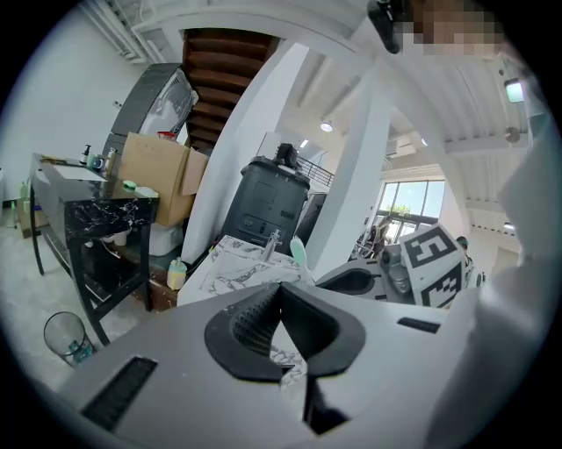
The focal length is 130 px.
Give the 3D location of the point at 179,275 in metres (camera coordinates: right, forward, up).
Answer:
(-0.607, 0.664, -0.346)

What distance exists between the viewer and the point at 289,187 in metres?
0.96

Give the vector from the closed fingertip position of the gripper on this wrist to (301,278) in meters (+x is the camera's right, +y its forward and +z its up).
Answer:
(0.103, 0.493, -0.231)

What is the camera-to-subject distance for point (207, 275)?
0.976 ft

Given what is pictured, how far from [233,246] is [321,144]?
6.27m

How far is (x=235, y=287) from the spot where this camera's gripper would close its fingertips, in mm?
519

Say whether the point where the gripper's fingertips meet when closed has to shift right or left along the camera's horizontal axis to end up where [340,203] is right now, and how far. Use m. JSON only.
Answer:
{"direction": "right", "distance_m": 0.352}

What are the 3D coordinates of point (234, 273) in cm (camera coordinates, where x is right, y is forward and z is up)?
(-20.3, 56.1, -24.4)

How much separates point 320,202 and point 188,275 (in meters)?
1.25

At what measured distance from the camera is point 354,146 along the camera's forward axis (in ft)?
2.44

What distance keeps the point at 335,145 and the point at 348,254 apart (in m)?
6.24

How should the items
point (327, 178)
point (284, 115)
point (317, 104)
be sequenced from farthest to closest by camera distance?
point (327, 178), point (284, 115), point (317, 104)

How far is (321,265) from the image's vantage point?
29.26 inches

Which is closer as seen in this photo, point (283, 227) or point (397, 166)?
point (283, 227)

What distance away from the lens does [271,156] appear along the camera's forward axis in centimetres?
203.6

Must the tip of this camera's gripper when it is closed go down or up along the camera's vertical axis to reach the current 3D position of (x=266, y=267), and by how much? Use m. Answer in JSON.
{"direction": "down", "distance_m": 0.163}

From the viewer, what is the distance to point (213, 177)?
780 mm

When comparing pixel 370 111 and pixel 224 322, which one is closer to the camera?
pixel 224 322

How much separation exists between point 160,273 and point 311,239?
43.55 inches

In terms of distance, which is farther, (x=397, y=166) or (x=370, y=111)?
(x=397, y=166)

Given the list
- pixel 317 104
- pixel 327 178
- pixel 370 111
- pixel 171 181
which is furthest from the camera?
pixel 327 178

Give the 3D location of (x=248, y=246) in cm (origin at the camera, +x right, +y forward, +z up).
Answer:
(-15.1, 63.5, -13.4)

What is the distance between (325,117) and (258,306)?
6.57 metres

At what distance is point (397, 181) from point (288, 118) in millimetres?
5572

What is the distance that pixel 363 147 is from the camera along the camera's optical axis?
0.67 meters

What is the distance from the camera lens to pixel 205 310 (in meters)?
0.06

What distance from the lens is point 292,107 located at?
4.50 m
